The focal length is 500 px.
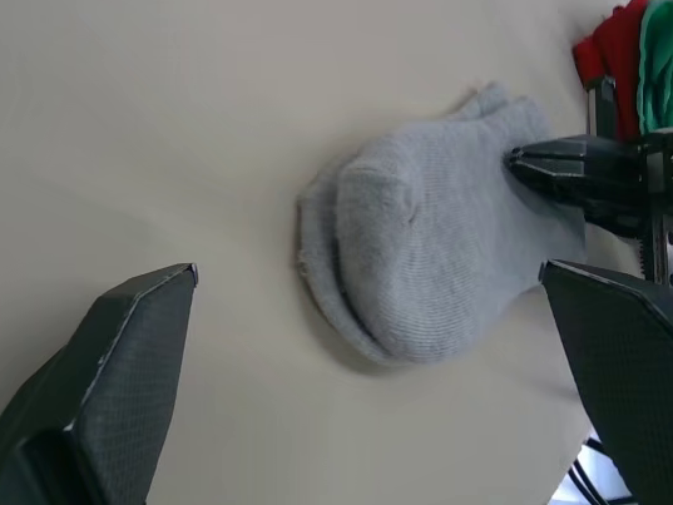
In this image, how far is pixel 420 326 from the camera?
0.477 ft

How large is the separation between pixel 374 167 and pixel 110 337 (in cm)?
8.7

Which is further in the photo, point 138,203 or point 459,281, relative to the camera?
point 459,281

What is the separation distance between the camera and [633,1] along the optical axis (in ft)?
1.087

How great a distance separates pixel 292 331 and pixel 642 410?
7.9cm

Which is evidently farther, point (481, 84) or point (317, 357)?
point (481, 84)

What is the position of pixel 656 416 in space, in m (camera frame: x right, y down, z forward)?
(0.043, 0.022, 0.069)

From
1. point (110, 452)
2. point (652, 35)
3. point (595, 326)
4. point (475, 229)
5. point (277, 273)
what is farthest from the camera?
point (652, 35)

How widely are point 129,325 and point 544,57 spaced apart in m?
0.285

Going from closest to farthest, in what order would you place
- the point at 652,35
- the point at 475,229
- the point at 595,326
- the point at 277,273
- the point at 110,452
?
the point at 110,452 < the point at 595,326 < the point at 277,273 < the point at 475,229 < the point at 652,35

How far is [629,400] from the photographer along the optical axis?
0.074 meters

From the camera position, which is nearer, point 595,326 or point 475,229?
point 595,326

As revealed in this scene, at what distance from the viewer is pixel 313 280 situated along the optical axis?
0.131m

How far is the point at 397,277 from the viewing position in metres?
0.142

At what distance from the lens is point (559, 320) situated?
99mm

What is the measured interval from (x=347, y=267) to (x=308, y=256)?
1.2 centimetres

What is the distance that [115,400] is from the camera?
0.063m

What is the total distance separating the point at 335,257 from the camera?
13.6 centimetres

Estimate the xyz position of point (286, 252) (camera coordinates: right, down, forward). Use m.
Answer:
(-0.013, 0.000, 0.129)

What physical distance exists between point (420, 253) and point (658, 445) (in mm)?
90

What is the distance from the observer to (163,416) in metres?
0.081

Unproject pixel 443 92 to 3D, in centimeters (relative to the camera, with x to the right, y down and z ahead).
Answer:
(4.2, -6.4, 19.5)

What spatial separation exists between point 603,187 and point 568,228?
1.04 inches
